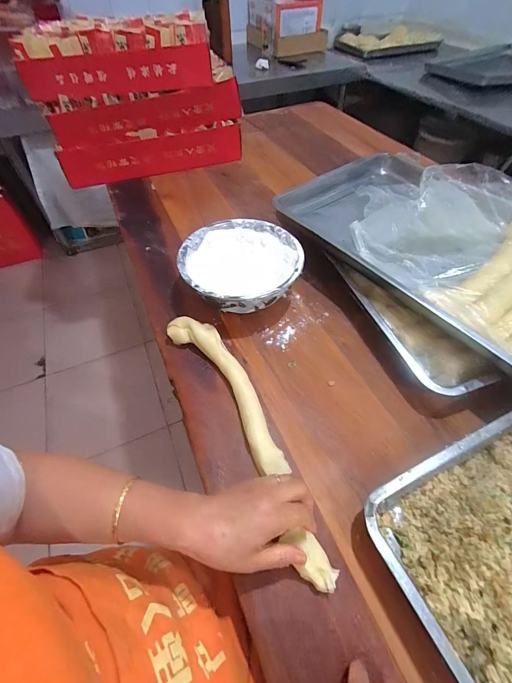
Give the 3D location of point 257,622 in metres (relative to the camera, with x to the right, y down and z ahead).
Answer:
(0.001, 0.287, 0.336)

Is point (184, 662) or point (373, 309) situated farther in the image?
point (373, 309)

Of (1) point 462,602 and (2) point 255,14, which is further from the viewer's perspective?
(2) point 255,14

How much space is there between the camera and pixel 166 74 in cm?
75.6

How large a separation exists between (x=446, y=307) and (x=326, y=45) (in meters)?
1.76

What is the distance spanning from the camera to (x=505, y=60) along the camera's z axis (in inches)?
52.97

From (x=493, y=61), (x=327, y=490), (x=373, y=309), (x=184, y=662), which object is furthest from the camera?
(x=493, y=61)

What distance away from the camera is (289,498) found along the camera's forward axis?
34.8 cm

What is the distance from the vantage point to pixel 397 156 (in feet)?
2.51

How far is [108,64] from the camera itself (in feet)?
2.30

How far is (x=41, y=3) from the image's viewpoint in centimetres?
113.6

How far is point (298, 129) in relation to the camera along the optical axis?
1.06 meters

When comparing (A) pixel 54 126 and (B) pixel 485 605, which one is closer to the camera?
(B) pixel 485 605

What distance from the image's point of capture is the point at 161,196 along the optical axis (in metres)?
0.87

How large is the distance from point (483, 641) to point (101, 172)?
3.877 feet

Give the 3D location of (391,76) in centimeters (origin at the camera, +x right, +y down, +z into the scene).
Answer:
(67.8, -133.0, 151.1)

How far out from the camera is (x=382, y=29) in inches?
74.83

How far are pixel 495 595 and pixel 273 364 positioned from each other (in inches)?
13.91

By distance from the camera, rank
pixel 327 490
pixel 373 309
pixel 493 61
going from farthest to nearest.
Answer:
pixel 493 61
pixel 373 309
pixel 327 490

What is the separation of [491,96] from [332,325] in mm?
1592

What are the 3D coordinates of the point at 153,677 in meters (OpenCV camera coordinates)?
(-0.087, 0.284, 0.278)

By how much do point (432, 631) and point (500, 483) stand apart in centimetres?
16.9

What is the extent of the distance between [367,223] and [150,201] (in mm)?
615
